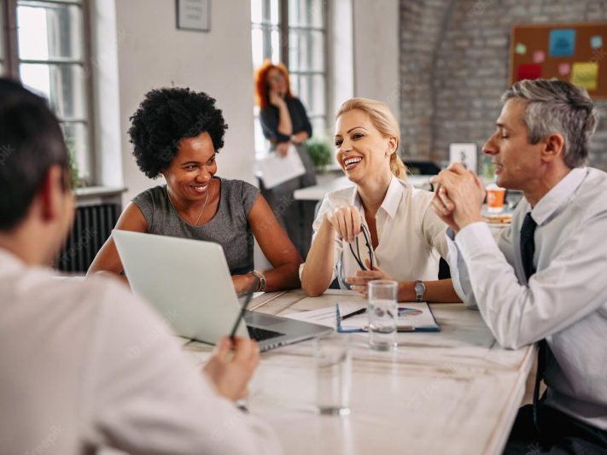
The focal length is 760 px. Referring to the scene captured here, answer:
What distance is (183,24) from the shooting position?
4.75 metres

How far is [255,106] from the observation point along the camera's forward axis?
5752mm

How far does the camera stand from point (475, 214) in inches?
65.3

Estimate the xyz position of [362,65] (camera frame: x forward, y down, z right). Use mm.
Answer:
(6786, -1457, 529)

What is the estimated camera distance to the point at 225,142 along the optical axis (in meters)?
5.11

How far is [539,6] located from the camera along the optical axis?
7.53 metres

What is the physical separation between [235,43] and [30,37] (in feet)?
4.65

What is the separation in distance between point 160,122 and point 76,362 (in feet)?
5.52

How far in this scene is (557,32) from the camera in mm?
7507

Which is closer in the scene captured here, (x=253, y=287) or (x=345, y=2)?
(x=253, y=287)

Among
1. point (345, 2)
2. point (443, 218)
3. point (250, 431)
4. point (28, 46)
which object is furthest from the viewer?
point (345, 2)

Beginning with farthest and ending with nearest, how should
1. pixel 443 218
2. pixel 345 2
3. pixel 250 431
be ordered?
1. pixel 345 2
2. pixel 443 218
3. pixel 250 431

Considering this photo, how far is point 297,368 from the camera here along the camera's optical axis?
1413mm

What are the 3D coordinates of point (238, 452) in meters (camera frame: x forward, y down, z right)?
(0.81, 0.24, -0.07)

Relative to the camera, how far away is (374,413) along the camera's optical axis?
1187 mm

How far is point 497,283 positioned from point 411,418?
0.47m

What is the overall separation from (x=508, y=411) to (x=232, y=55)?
4.30 m

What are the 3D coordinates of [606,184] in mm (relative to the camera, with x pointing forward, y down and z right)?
(1622, -92, 652)

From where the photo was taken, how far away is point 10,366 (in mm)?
723

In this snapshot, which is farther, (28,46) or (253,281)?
(28,46)

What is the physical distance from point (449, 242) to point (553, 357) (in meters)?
0.37

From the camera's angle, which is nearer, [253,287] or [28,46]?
[253,287]

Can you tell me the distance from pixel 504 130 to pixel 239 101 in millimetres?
3687
